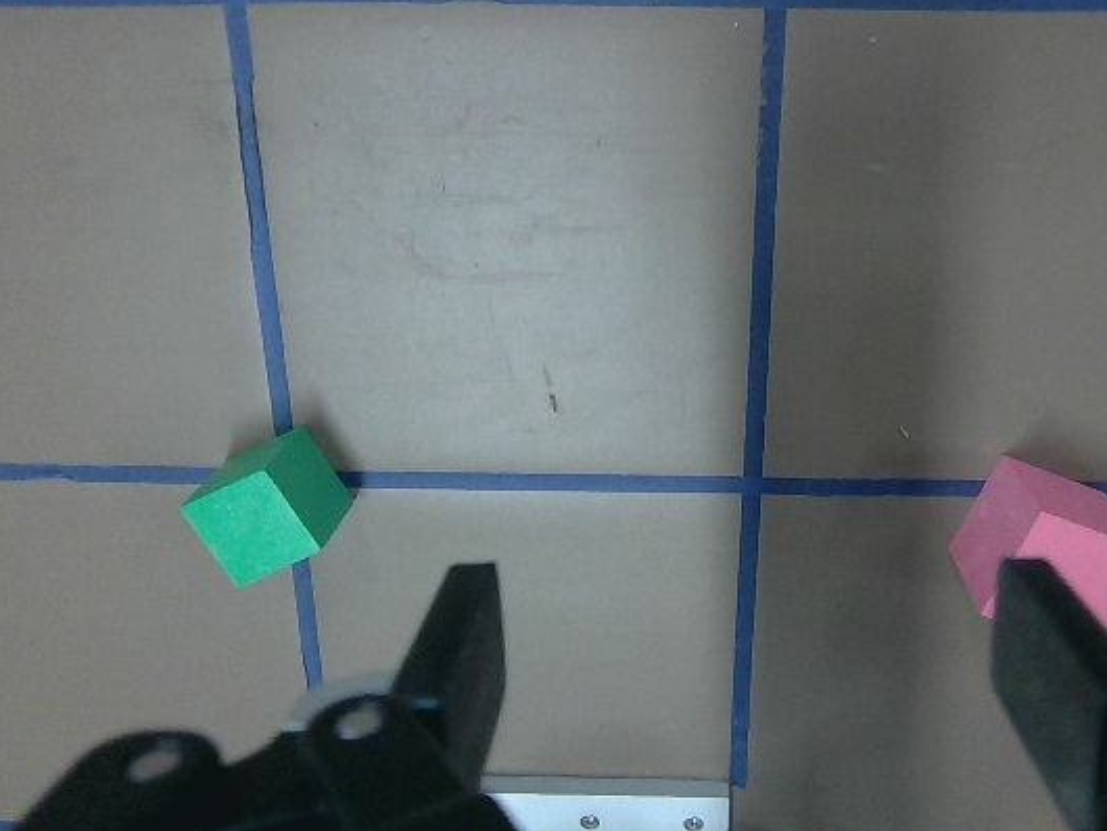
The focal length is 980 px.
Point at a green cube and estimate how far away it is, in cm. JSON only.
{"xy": [262, 504], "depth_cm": 44.9}
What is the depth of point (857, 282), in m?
0.467
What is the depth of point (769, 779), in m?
0.564
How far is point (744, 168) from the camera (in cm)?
45.0
